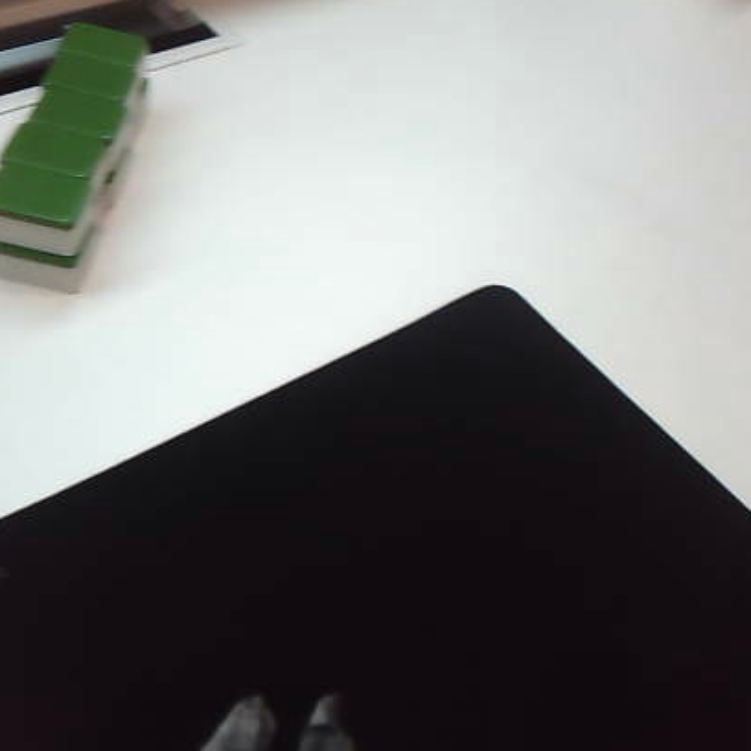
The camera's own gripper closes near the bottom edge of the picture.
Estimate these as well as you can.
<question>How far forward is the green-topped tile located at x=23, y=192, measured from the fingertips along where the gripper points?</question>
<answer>About 32.7 cm.</answer>
